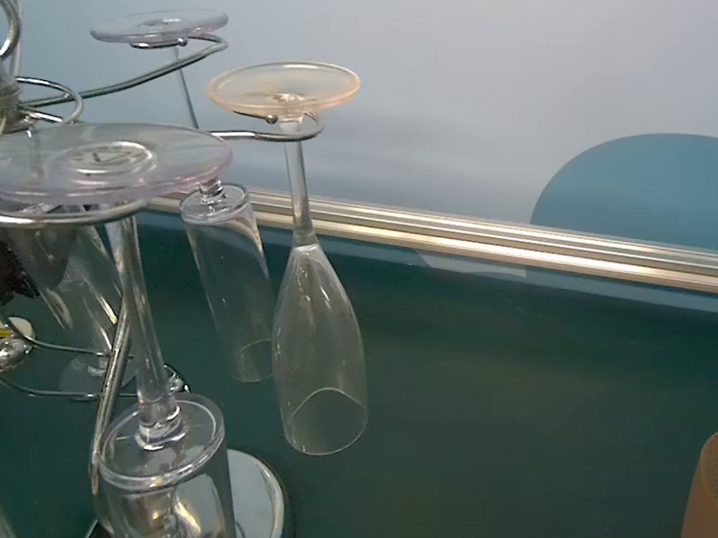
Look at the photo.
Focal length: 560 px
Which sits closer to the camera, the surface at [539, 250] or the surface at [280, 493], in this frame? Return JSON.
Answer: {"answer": "surface at [280, 493]"}
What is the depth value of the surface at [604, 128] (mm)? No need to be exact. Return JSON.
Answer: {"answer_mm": 522}
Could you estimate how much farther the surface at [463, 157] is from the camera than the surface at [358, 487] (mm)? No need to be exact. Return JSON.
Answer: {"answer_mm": 123}
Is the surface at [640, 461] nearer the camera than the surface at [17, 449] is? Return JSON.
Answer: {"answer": true}
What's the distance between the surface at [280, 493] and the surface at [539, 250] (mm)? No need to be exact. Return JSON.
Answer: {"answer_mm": 330}
